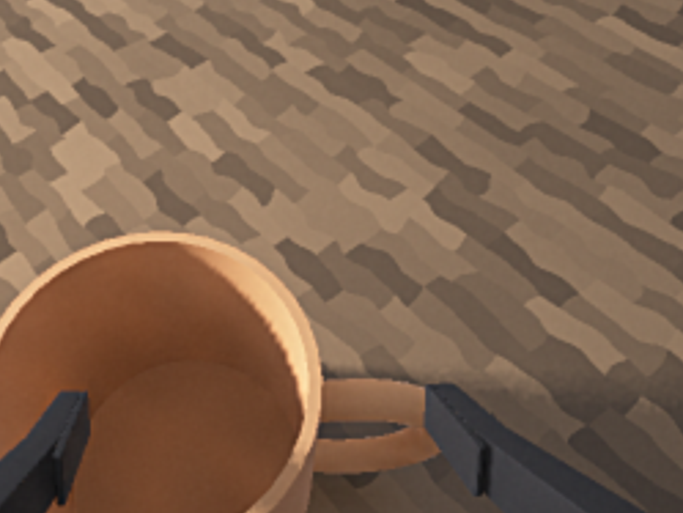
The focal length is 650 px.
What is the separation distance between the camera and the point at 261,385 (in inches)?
9.11

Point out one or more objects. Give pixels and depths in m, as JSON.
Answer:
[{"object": "mug", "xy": [179, 412], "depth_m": 0.223}]

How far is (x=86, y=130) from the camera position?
298 mm

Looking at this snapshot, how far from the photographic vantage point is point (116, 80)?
0.317m

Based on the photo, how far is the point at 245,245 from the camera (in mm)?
268

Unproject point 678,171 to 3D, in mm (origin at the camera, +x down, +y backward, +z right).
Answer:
(-35, -304, 134)

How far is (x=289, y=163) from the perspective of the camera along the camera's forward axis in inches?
11.57

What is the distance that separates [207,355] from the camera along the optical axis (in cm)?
23.0

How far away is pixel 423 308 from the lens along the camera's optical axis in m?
0.259

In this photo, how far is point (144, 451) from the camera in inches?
8.45
